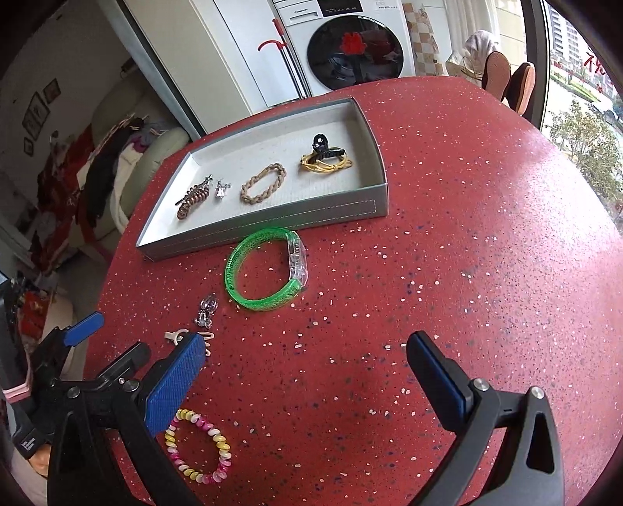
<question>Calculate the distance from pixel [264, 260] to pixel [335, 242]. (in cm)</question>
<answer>The distance is about 6.5 cm.</answer>
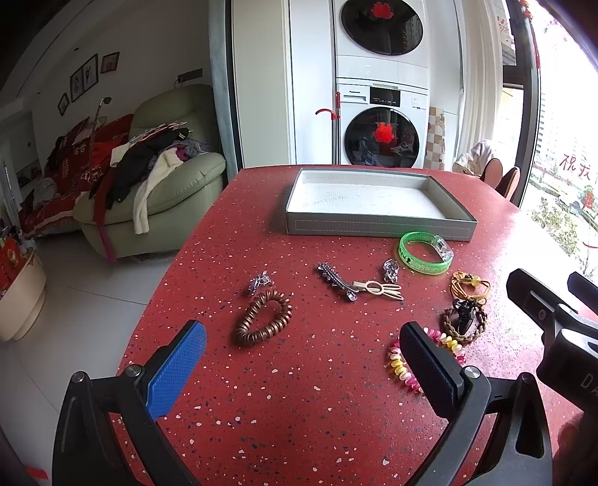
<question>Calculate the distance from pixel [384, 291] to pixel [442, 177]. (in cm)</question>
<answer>The distance is about 51.7 cm.</answer>
